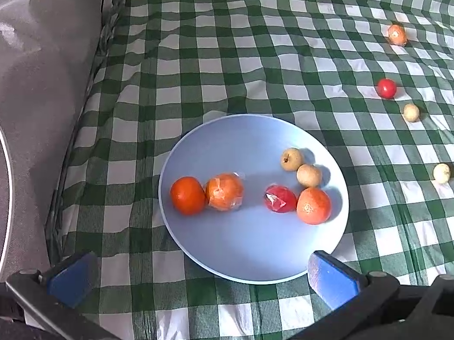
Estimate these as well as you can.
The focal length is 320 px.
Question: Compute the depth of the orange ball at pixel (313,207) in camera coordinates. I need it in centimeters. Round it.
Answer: 30

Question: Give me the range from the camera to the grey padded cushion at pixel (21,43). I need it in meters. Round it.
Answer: 0.28

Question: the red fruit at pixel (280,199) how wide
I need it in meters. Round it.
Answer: 0.03

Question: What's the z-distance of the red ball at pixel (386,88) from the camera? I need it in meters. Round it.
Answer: 0.42

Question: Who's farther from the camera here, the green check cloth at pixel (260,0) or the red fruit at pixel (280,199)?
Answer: green check cloth

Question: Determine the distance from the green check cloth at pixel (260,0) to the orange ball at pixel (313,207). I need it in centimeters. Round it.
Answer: 43

